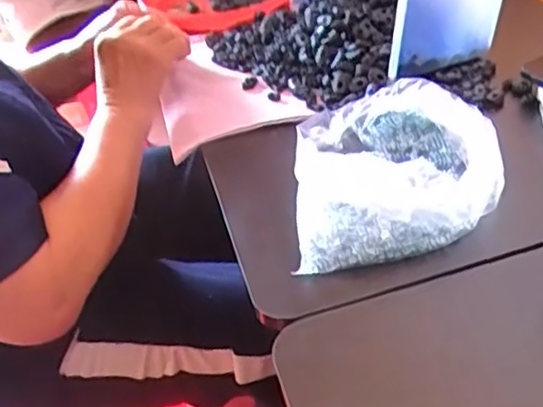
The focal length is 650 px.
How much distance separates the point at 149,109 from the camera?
74.9cm

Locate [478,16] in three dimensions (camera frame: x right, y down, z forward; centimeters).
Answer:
(23.6, -21.4, 72.8)

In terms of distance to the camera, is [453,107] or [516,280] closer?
[516,280]

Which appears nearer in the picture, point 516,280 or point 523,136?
point 516,280

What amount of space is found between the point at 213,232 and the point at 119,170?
0.207m

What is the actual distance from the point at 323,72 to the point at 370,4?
7.31 inches

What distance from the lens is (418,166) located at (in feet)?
1.669

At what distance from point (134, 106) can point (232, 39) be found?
0.642ft

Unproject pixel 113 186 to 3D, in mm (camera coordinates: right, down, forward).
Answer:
(-158, -17, 659)

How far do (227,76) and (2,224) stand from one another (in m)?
0.349

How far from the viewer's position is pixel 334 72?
29.13 inches

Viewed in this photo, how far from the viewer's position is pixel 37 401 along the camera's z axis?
2.348 ft

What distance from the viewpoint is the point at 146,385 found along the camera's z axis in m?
0.732

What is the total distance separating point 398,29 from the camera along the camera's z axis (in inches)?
26.97

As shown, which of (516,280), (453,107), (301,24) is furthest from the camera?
(301,24)

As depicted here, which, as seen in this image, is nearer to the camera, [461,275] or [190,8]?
[461,275]

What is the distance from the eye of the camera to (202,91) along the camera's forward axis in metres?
0.786

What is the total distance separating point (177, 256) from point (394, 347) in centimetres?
49.3

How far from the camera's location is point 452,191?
0.523m

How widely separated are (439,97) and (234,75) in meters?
0.290

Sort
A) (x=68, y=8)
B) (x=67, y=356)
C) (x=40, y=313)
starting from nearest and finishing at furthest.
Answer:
(x=40, y=313) → (x=67, y=356) → (x=68, y=8)

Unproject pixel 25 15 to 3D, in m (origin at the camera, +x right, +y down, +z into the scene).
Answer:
(-0.652, -0.499, 1.754)

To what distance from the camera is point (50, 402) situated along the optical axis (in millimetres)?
723
